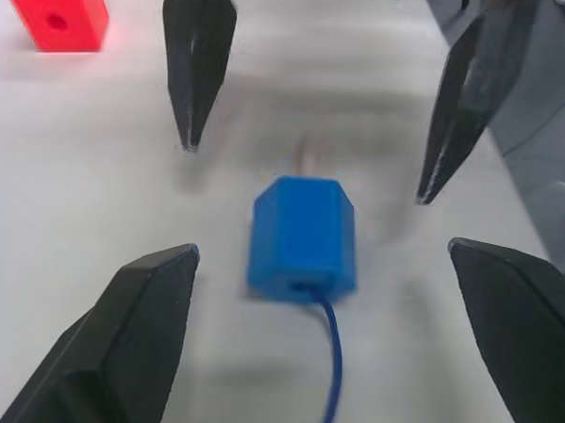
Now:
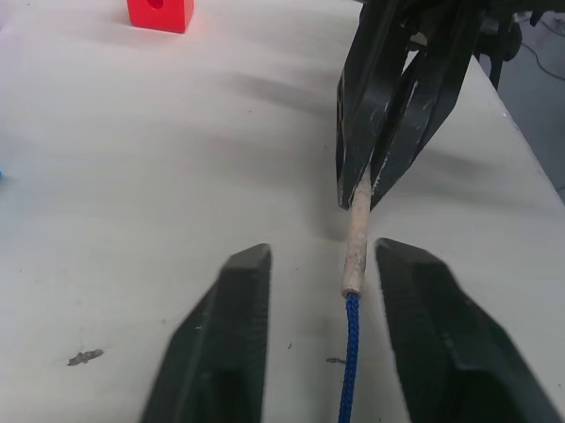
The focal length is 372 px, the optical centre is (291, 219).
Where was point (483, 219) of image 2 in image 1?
[431, 240]
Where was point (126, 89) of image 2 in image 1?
[39, 140]
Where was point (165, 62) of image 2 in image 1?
[80, 95]
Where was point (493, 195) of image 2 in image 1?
[444, 206]
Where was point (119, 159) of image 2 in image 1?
[35, 236]
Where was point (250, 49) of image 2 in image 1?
hidden
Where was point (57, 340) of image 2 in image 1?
out of view
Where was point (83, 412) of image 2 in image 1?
out of view
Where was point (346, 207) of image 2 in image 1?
moved
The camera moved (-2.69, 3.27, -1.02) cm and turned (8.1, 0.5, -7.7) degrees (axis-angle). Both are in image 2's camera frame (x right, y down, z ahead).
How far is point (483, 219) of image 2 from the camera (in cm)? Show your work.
Same point in image 1: (431, 240)
Lens distortion: small
With the camera's turn undone = (431, 240) rotated by (-8.1, -0.5, 7.7) degrees = (423, 312)
Disparity in y = 312 - 219 = 93 px
Pixels from centre = 312 - 219 = 93 px
Depth = (focal length · move down - pixels from centre · move ahead) / disparity = (372 · 3.27 - 93 · (-1.02)) / 93 = (1216.44 - (-94.86)) / 93 = 1311.3 / 93 = 14.1 cm
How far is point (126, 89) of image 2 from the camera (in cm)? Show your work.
Same point in image 1: (39, 140)
Lens distortion: small
With the camera's turn undone = (39, 140) rotated by (-8.1, -0.5, 7.7) degrees = (50, 161)
Disparity in x = 50 - 126 = -76 px
Pixels from centre = 50 - 291 = -241 px
Depth = (focal length · move right - pixels from centre · move ahead) / disparity = (372 · (-2.69) - (-241) · (-1.02)) / (-76) = (-1000.68 - 245.82) / (-76) = -1246.5 / (-76) = 16.4 cm
